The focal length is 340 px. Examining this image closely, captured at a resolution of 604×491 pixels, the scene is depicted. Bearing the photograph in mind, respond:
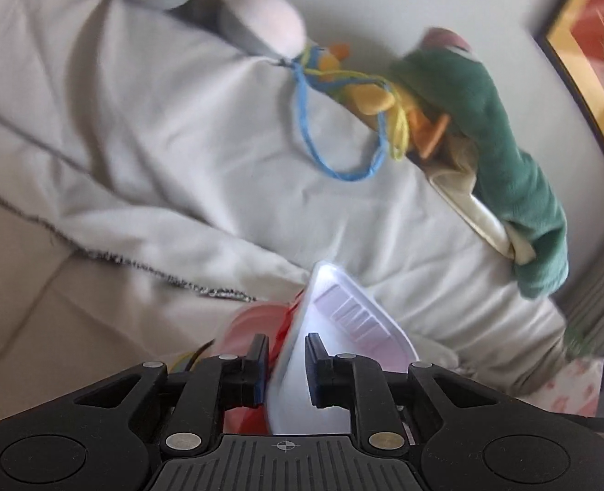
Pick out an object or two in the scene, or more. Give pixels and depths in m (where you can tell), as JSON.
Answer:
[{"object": "tray", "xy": [348, 317]}, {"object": "green cloth", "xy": [509, 156], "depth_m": 0.469}, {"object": "pink floral cloth", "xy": [568, 387]}]

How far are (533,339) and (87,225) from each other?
3.224 ft

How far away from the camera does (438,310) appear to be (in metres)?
0.64

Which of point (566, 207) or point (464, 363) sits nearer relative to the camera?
point (464, 363)

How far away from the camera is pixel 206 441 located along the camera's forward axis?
0.06 metres

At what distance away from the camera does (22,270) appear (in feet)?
0.86

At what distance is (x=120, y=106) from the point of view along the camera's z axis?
0.37 meters

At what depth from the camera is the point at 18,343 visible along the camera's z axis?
0.22m

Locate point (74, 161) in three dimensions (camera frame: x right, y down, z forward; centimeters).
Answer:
(-32.9, -12.7, 41.4)

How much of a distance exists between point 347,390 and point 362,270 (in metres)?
0.47

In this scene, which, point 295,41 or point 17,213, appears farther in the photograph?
point 295,41

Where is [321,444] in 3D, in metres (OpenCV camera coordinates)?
(0.004, 0.039, 0.059)

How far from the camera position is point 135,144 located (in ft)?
1.31

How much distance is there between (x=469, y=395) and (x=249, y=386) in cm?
6.2

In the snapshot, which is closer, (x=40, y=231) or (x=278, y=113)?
(x=40, y=231)

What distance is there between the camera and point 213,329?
14.27 inches

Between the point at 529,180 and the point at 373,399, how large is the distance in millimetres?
569

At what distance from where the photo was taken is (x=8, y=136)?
355mm
